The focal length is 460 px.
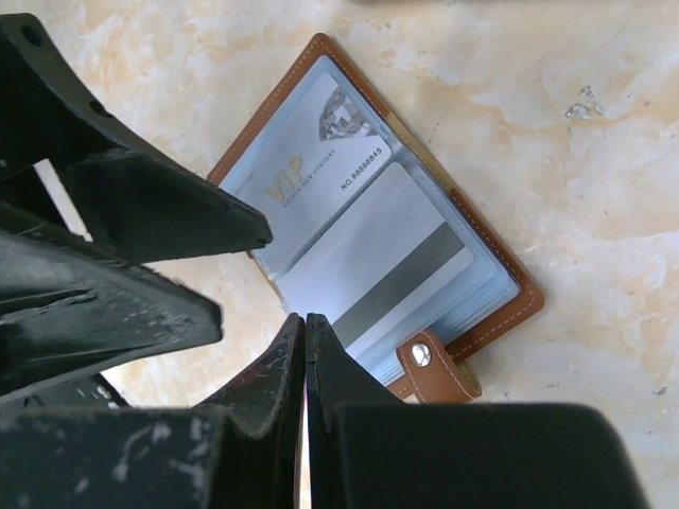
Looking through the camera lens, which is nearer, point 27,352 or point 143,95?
point 27,352

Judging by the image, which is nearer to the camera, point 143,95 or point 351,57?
point 351,57

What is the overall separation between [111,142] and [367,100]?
0.106 metres

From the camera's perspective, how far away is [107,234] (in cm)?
18.5

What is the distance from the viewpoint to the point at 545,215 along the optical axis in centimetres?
17.5

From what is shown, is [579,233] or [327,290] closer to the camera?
[579,233]

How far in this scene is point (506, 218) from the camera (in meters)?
0.183

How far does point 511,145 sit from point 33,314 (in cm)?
17.3

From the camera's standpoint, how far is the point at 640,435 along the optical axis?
0.533 ft

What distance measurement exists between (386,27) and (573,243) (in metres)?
0.122

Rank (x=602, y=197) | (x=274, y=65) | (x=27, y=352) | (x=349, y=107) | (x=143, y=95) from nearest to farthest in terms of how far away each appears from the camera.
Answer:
1. (x=27, y=352)
2. (x=602, y=197)
3. (x=349, y=107)
4. (x=274, y=65)
5. (x=143, y=95)

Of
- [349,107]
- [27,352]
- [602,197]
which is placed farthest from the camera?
[349,107]

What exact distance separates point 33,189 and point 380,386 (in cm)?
16.4

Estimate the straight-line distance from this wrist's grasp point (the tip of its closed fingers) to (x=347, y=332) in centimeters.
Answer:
5.7

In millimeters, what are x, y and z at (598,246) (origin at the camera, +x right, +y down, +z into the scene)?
(92, -3, 167)

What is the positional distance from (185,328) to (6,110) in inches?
4.30

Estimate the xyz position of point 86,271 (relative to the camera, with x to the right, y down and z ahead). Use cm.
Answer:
(-6.7, 0.5, 11.9)

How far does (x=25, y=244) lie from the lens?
11.3 cm

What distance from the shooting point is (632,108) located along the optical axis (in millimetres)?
160

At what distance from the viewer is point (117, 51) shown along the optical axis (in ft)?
1.009

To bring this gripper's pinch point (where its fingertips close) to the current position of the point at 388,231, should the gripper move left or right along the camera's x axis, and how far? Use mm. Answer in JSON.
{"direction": "right", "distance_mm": 30}

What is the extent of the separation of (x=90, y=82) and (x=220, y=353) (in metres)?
0.223

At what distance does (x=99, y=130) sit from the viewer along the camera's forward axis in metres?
0.164

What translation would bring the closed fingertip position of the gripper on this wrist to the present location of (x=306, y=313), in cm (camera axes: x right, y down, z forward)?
(-0.6, 0.6, 6.7)

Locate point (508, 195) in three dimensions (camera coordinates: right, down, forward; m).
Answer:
(0.066, -0.023, 0.181)

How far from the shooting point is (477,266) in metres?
0.172

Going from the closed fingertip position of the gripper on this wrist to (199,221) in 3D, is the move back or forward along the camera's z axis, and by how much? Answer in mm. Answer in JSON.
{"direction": "forward", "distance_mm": 30}
